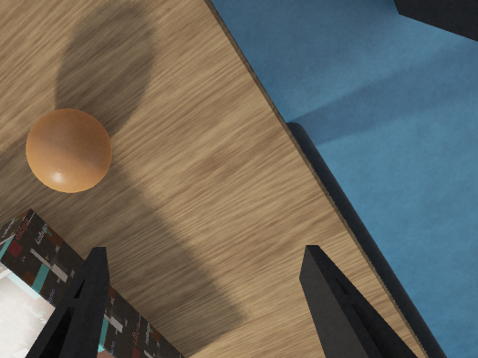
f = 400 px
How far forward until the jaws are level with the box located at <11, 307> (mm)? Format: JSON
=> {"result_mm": 57}
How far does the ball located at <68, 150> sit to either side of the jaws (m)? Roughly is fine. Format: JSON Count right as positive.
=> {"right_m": -0.06}
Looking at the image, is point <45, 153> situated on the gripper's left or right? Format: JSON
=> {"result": "left"}
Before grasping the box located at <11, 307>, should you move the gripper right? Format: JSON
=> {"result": false}
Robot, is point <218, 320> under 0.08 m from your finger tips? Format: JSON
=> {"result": false}
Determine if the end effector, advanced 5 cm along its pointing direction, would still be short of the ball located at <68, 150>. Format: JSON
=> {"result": true}
